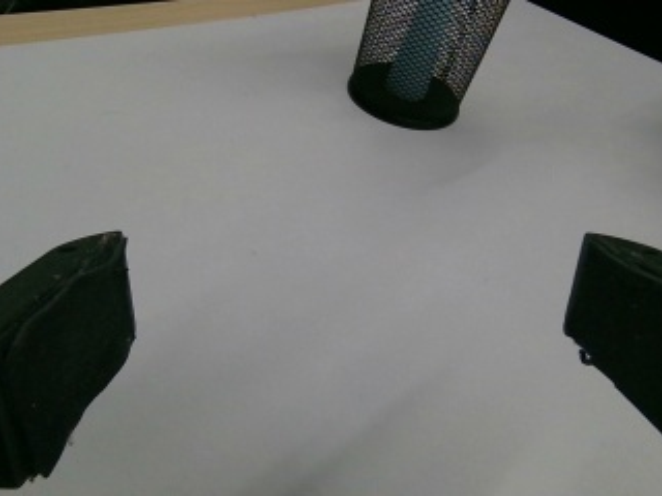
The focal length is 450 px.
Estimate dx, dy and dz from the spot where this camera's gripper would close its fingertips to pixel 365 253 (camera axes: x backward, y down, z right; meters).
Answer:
(-0.104, 0.000, 0.009)

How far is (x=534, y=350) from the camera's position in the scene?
0.195m

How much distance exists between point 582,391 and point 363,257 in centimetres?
10.7

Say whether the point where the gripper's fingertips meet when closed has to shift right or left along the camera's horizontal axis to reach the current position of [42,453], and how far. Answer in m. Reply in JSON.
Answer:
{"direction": "left", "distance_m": 0.049}

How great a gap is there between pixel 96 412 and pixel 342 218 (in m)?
0.138

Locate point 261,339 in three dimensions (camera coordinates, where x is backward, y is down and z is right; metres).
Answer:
(-0.172, 0.035, -0.027)

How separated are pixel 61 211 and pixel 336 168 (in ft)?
0.461

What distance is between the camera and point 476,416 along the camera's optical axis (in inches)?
6.62

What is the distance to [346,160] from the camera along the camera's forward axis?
0.265 m

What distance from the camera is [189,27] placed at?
0.346m

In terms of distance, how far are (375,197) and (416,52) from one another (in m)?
0.097

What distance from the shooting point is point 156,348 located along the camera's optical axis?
0.161 m

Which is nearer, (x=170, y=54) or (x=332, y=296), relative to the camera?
(x=332, y=296)

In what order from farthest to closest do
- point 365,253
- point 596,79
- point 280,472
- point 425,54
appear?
point 596,79 → point 425,54 → point 365,253 → point 280,472

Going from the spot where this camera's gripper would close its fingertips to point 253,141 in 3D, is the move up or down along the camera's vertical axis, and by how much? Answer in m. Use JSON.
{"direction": "up", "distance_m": 0.064}

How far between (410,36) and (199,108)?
0.134m

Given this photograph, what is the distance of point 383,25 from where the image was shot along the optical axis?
10.73 inches

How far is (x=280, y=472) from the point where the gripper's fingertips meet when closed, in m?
0.078

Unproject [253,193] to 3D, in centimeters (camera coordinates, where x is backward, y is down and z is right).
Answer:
(-22.9, -2.8, -4.0)

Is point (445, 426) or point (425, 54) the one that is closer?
point (445, 426)

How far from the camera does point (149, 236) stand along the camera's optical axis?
0.196 meters

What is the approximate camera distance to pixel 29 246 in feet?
0.590

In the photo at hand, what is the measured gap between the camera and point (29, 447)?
61 mm

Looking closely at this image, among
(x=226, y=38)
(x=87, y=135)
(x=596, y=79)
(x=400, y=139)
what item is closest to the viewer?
(x=87, y=135)

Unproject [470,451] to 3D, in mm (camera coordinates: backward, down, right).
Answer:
(-158, 72, 49)

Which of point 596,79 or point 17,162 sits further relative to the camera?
point 596,79

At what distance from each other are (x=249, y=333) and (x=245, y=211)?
0.070 m
